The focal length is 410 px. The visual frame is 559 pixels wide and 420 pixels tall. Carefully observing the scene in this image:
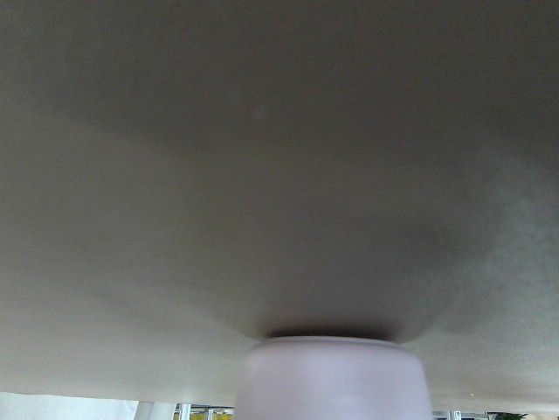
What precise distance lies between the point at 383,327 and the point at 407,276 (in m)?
0.045

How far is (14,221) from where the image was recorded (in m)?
0.070

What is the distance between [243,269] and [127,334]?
92 mm

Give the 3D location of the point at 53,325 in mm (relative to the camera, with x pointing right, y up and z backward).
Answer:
(-81, -41, -146)

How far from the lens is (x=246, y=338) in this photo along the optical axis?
149 mm

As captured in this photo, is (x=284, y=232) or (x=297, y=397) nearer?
(x=284, y=232)

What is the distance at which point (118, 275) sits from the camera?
0.092 m

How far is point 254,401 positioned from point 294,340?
0.020 meters

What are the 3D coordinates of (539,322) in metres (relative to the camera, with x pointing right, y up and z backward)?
(0.072, -0.031, -0.113)

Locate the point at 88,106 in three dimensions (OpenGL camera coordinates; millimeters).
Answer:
(-21, 11, -44)

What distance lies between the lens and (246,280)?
91 millimetres

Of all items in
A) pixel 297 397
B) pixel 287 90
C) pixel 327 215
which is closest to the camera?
pixel 287 90

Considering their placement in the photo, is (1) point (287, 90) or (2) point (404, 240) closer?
(1) point (287, 90)

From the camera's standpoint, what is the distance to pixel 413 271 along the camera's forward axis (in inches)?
3.23

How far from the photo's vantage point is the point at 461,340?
138 mm

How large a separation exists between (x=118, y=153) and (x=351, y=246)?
0.136 feet

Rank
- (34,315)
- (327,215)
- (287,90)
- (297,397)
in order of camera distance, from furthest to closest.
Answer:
(34,315), (297,397), (327,215), (287,90)

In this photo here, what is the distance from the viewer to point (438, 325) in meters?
0.120

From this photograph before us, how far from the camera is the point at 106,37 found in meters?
0.036

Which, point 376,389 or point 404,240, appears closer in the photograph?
point 404,240

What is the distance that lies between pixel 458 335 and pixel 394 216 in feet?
0.287

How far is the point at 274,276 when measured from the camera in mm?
88

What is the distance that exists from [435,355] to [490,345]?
27mm
